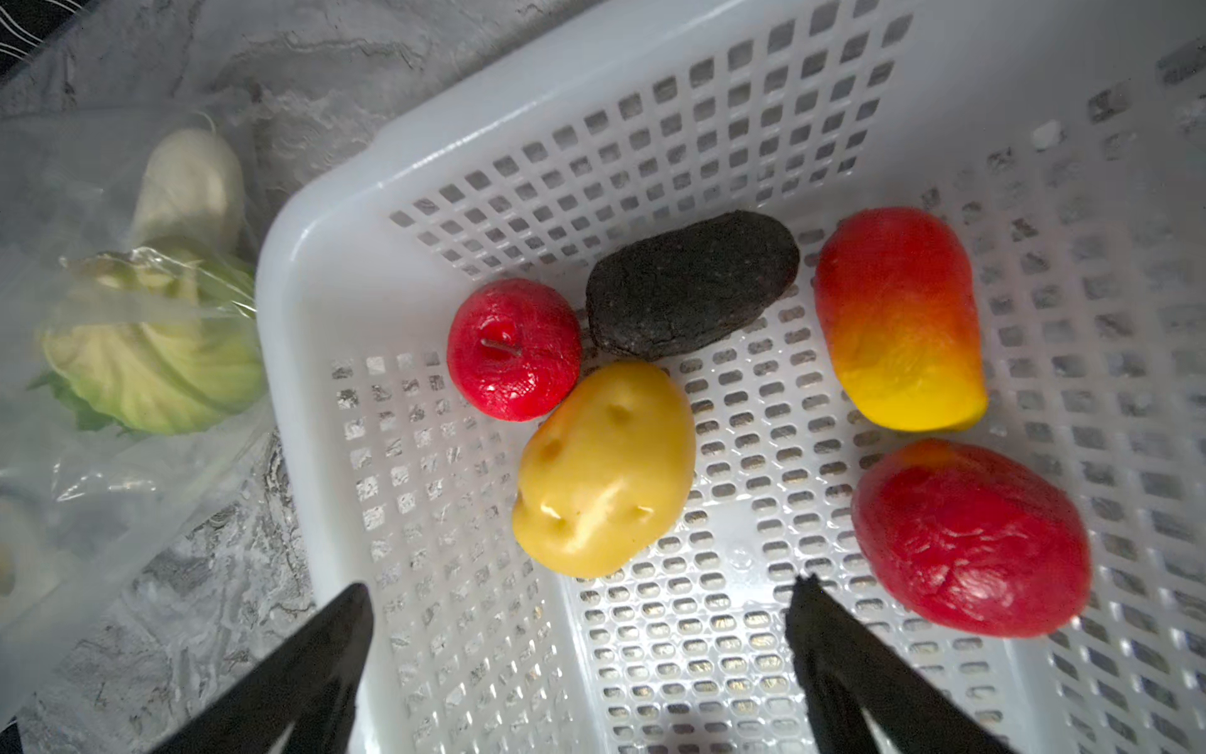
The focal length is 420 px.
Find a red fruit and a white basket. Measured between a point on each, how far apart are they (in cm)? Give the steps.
Red fruit: at (973, 540), depth ~ 12.4 cm
White basket: at (1007, 114), depth ~ 12.5 cm
Offset across the image ~ 11.8 cm
Depth offset = 12.5 - 12.4 = 0.1 cm
Total distance = sqrt(offset across the image**2 + depth offset**2) = sqrt(11.8**2 + 0.1**2) = 11.8 cm
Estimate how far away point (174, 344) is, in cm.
19.9
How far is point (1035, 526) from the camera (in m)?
0.121
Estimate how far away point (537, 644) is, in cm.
20.4
